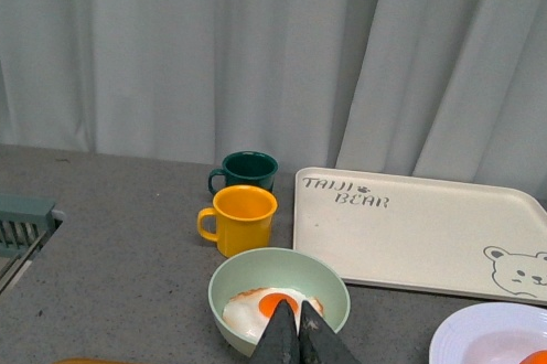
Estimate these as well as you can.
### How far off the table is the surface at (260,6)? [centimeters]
Relative to the table, the height of the surface at (260,6) is 25.3 cm.

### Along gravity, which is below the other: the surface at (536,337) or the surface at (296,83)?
The one that's lower is the surface at (536,337).

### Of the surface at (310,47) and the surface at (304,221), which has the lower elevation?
The one that's lower is the surface at (304,221).

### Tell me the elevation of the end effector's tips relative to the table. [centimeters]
The fingertips are 27.1 cm off the table.

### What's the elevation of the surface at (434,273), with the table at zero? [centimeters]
Relative to the table, the height of the surface at (434,273) is 0.0 cm.

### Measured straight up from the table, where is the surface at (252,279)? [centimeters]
The surface at (252,279) is 3.3 cm above the table.

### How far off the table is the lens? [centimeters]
The lens's height over the table is 34.4 cm.

